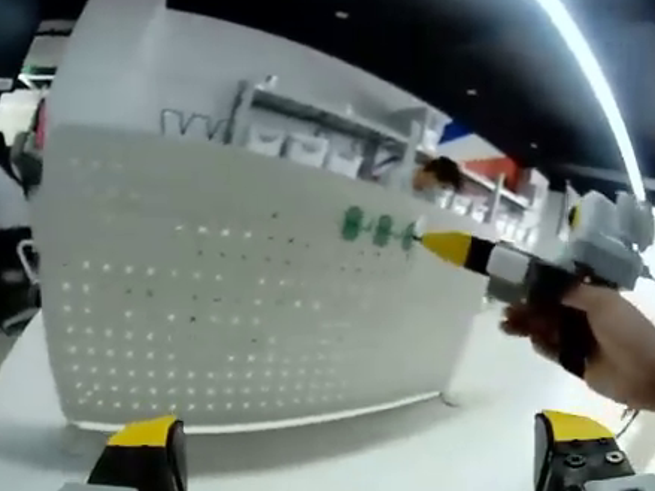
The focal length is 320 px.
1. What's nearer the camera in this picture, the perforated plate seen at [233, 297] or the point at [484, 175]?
The perforated plate seen at [233, 297]
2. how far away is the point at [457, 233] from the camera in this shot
23.4 cm
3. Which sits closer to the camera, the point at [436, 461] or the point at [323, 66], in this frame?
The point at [436, 461]
